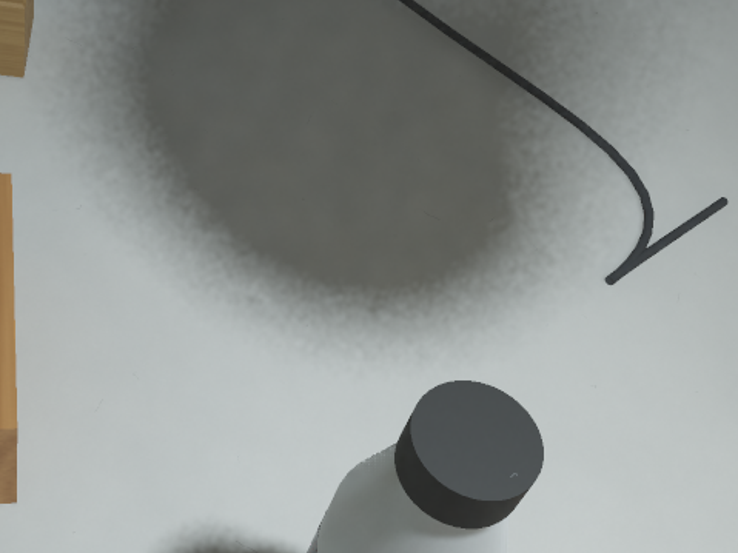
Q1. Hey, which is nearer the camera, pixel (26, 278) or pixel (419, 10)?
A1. It's pixel (26, 278).

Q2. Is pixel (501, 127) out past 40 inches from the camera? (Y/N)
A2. N.

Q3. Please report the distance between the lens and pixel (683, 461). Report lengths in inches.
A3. That's 17.4 inches.

